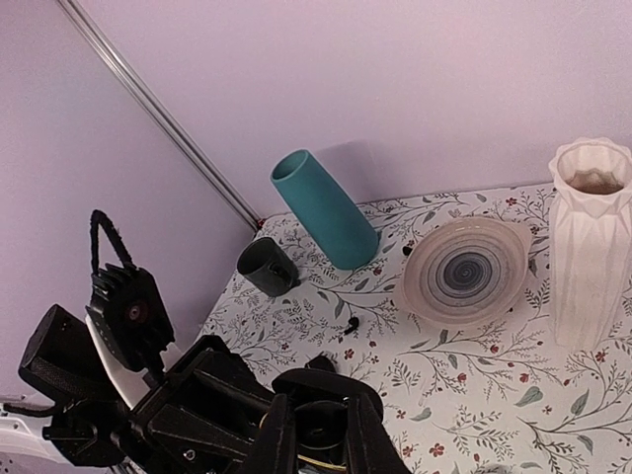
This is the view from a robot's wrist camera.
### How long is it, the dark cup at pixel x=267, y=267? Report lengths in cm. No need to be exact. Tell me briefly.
About 12 cm, I think.

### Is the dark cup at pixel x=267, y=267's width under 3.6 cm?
no

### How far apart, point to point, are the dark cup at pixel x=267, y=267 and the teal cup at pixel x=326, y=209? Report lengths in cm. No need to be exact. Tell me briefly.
Approximately 16 cm.

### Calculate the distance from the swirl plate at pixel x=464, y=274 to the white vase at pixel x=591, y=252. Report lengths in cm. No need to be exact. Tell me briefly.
26 cm or so.

